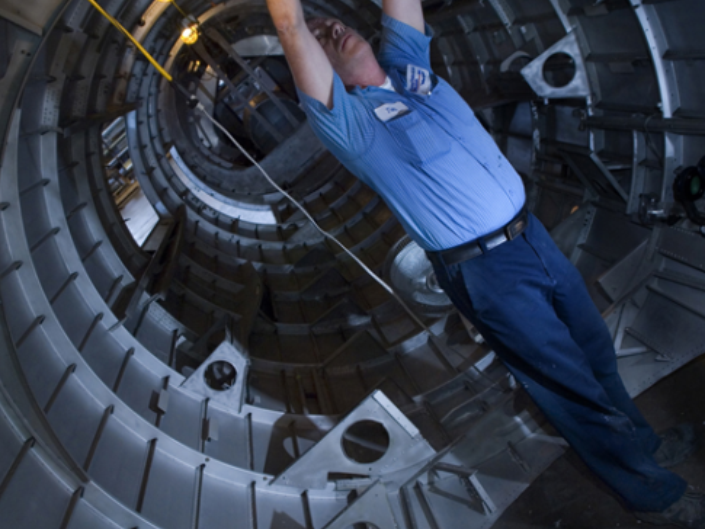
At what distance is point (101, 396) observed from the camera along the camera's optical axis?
4.04 meters

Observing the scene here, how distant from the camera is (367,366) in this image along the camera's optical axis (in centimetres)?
620

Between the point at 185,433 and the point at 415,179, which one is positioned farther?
the point at 185,433

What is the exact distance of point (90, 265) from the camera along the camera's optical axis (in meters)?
4.99

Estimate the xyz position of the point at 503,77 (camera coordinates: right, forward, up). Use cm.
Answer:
(143, 571, 178)

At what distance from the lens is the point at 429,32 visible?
3.05 meters

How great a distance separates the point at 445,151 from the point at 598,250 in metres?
3.44

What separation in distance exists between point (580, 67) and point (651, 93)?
621mm

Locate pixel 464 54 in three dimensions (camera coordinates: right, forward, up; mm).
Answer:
(1175, 6332, 2238)

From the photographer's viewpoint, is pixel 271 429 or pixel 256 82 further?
pixel 256 82

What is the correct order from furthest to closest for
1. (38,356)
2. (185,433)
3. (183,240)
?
1. (183,240)
2. (185,433)
3. (38,356)

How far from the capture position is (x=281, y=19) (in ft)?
7.57

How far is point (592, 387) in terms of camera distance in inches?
118

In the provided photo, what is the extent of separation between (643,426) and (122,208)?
7490 millimetres

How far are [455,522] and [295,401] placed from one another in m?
1.92

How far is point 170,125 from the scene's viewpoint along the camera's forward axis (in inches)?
346

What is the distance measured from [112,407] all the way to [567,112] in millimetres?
4635

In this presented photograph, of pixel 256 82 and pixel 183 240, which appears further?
pixel 256 82

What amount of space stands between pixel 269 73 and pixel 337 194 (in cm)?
269

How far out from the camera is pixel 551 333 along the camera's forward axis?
2.90 meters

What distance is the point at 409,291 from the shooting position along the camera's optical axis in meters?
4.84

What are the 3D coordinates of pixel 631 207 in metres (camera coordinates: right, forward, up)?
(2.26, 4.94, 0.46)

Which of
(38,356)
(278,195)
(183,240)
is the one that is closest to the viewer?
(38,356)
